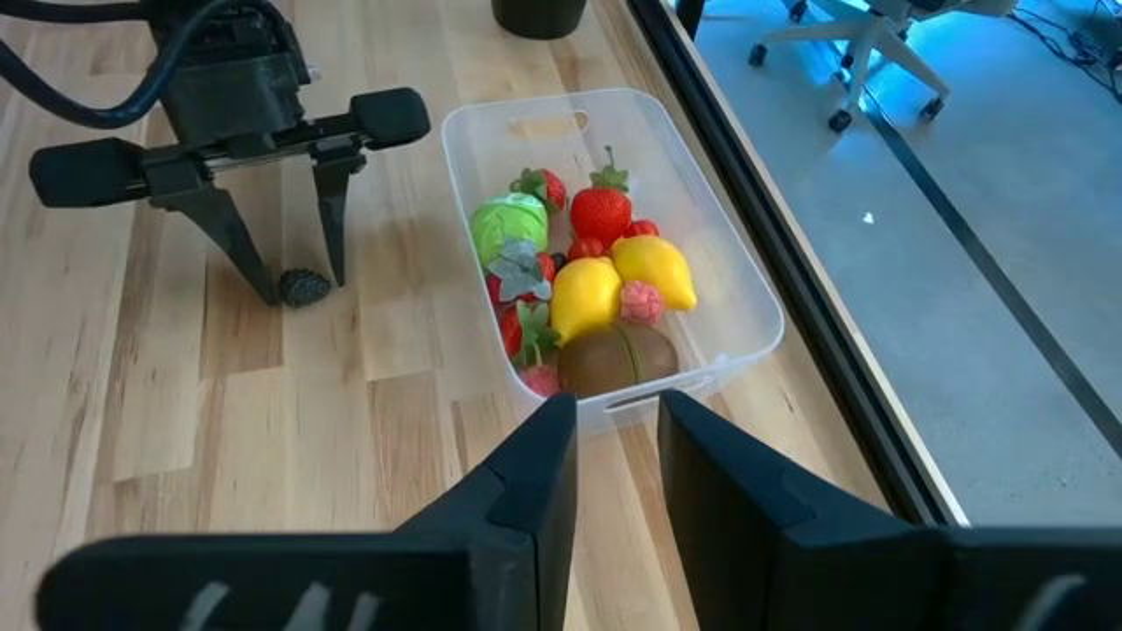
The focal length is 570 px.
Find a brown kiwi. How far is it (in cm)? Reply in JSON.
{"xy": [612, 358], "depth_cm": 29.8}
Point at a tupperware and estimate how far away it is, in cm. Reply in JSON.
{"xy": [737, 300], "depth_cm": 33.0}
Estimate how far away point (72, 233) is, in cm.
34.5
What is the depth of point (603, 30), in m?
0.522
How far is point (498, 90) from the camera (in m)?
0.463
